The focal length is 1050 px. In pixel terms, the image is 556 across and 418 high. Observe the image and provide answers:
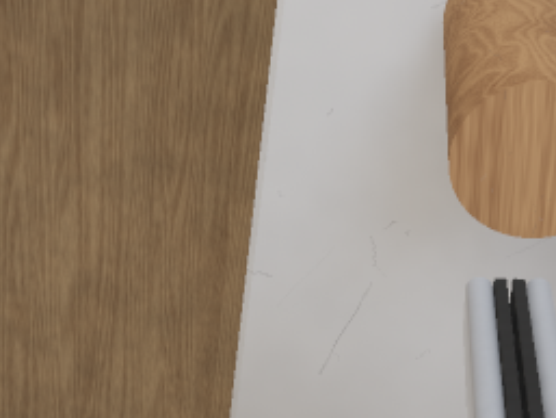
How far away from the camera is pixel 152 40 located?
1.30 m

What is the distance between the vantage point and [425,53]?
27.5 centimetres

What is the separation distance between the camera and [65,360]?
1591mm

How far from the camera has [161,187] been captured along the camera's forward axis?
1.42 meters

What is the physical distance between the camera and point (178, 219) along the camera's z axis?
1.44m

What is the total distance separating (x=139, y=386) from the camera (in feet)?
5.26

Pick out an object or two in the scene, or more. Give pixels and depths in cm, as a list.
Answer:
- cylinder (526, 102): 19.8 cm
